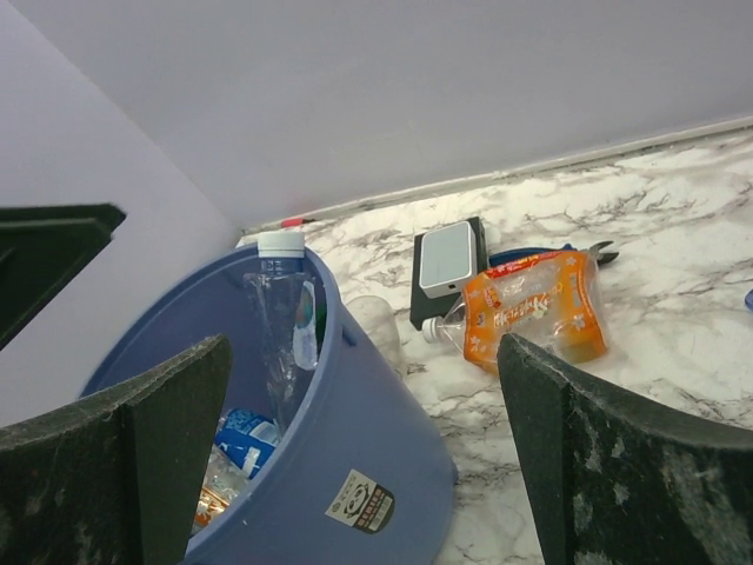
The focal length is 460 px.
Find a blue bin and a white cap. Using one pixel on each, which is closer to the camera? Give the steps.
Blue bin: pixel (359, 447), depth ≈ 28.3 cm
White cap: pixel (275, 244), depth ≈ 31.1 cm
Depths: 28.3 < 31.1
Closer: blue bin
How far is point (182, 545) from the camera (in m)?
0.11
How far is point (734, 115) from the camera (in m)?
0.58
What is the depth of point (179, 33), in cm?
71.7
